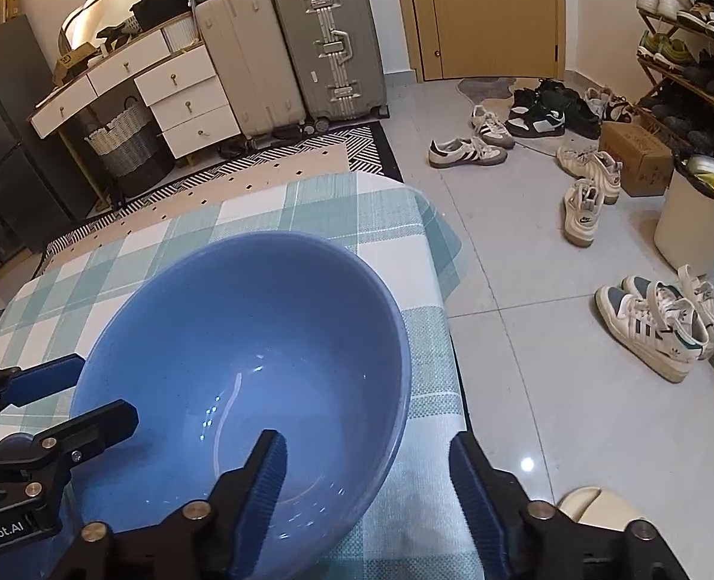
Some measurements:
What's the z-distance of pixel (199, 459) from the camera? 0.163 m.
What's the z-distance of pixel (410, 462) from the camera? 0.163 m.
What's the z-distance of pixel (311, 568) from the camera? 0.135 m.
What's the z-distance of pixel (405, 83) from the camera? 1.689 m.
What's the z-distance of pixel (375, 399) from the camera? 0.146 m.
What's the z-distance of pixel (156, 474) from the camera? 0.143 m.
